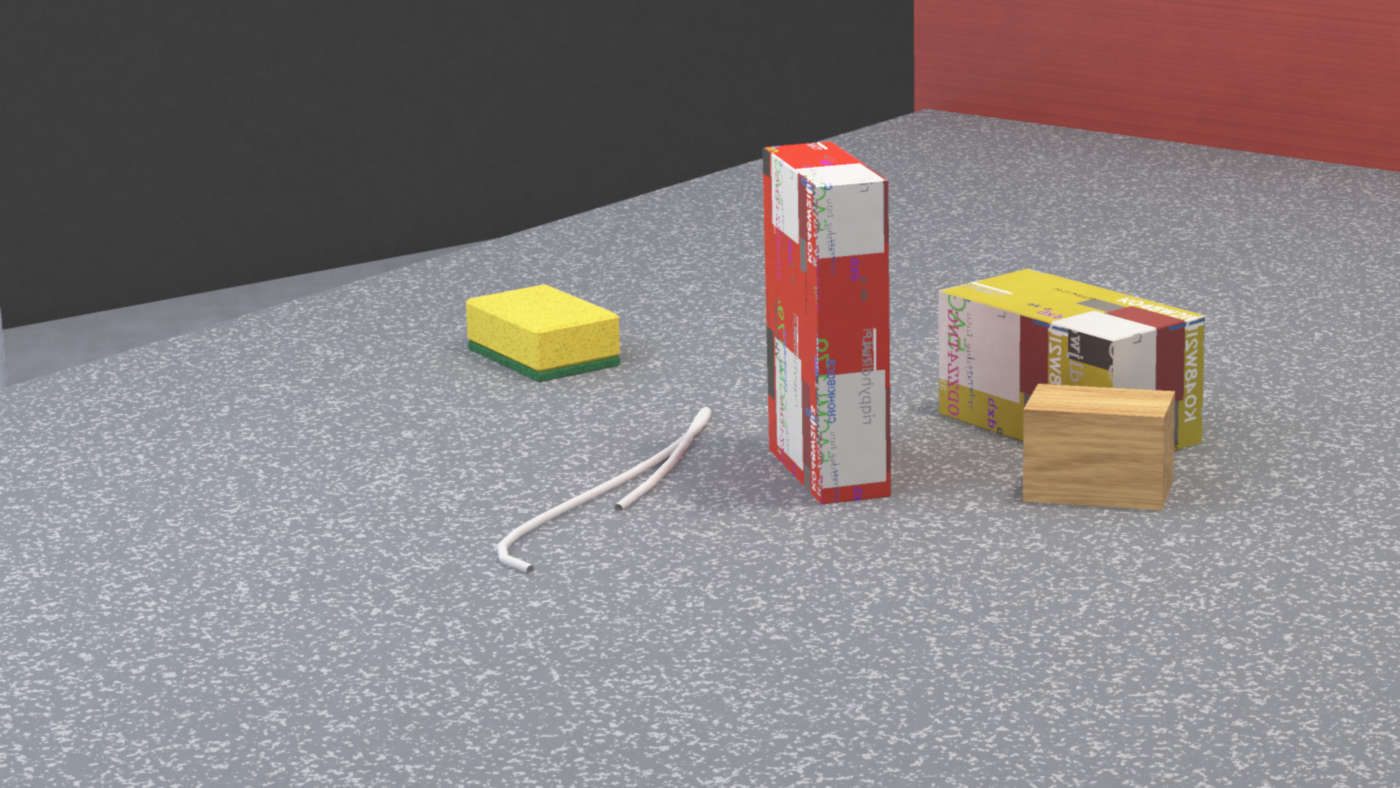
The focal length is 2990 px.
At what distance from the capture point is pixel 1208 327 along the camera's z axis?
6.039ft

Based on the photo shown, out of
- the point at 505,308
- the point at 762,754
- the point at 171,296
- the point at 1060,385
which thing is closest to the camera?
the point at 762,754

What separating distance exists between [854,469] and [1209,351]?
340 millimetres

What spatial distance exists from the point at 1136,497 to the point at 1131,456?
0.87 inches

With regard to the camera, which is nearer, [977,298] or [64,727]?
[64,727]

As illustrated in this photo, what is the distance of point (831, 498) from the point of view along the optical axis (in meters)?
1.55

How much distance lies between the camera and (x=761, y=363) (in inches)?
70.61

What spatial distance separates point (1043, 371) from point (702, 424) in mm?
195

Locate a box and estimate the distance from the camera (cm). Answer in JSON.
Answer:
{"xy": [828, 320], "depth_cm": 151.8}

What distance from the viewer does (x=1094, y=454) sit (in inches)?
60.03

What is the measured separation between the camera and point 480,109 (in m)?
5.22

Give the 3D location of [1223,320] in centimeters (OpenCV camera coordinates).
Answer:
(32.5, -4.6, 185.5)

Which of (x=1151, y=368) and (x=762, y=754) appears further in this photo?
(x=1151, y=368)

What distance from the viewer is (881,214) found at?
150.9 centimetres

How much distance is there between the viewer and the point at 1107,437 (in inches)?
59.85

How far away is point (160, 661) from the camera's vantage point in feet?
4.48

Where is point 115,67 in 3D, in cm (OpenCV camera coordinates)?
(-94.3, -52.7, 481.9)

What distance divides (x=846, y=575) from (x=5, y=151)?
3534mm
